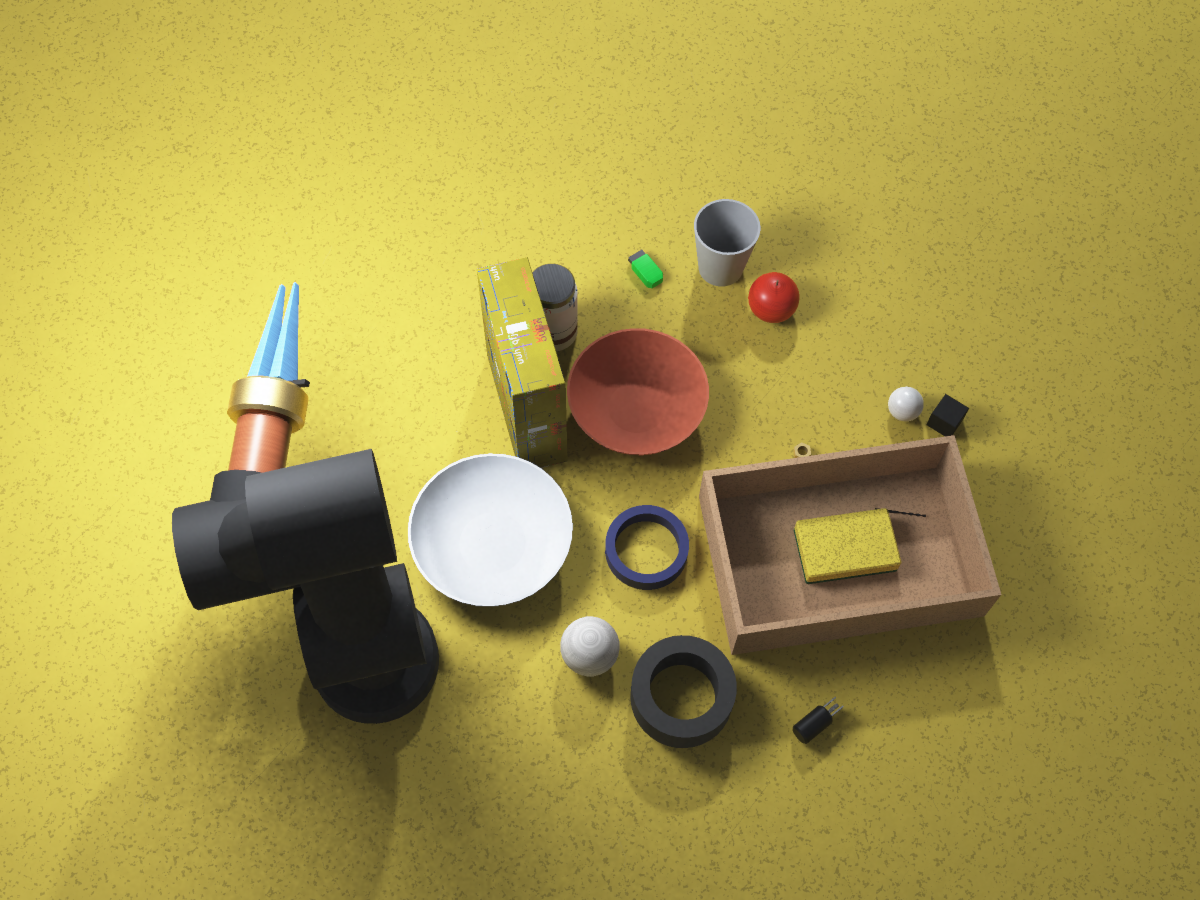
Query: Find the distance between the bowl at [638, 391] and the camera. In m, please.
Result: approx. 1.79 metres
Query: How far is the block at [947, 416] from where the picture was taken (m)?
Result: approx. 1.74 metres
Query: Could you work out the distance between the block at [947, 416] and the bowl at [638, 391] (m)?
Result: approx. 0.38 metres
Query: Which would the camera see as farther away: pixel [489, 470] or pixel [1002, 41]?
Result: pixel [1002, 41]
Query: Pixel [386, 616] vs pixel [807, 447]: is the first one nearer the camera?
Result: yes
